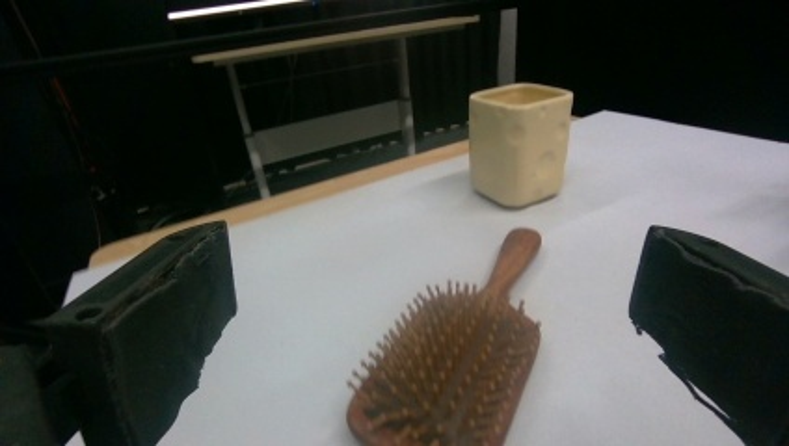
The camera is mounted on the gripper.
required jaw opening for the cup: 9.8 cm.
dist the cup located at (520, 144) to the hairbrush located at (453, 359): 24.3 cm.
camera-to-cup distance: 38.9 cm.
